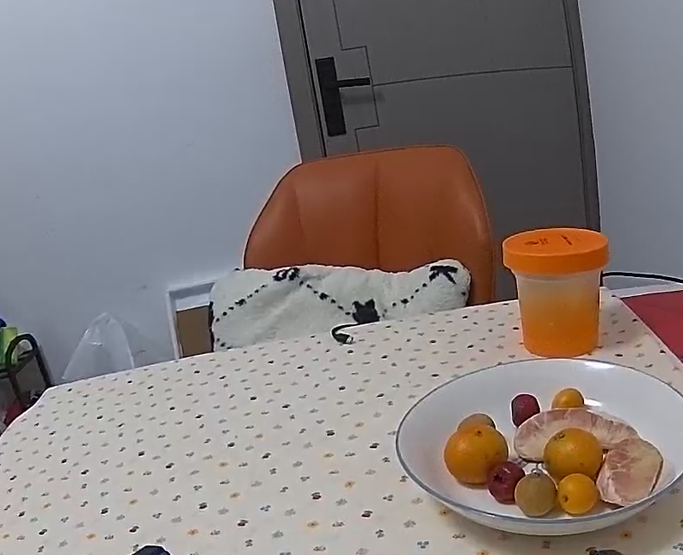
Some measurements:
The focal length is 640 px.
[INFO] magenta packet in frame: no
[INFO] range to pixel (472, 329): 69.1 centimeters
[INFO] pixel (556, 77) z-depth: 185.2 centimeters
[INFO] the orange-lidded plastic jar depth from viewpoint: 57.2 centimeters
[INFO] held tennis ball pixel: no held tennis ball visible
